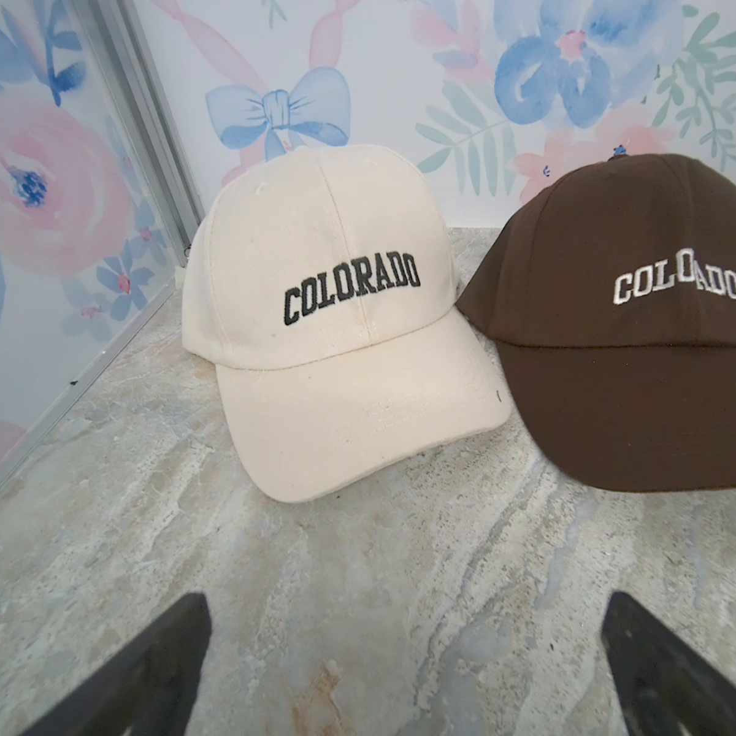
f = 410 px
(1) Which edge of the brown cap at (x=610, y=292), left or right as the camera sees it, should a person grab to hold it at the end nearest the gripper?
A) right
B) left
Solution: B
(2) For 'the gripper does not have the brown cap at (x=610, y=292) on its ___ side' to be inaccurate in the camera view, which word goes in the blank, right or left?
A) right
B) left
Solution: A
